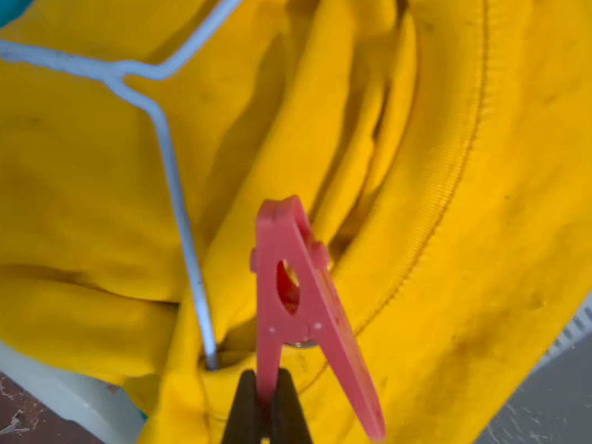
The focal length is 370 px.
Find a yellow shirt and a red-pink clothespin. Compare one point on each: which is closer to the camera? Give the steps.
Yellow shirt: at (450, 76), depth: about 10.7 cm
Red-pink clothespin: at (300, 307), depth: about 7.8 cm
Compare the depths: 7.8 < 10.7
Closer: red-pink clothespin
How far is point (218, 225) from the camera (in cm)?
13.6
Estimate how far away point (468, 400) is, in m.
0.141
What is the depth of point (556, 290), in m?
0.133
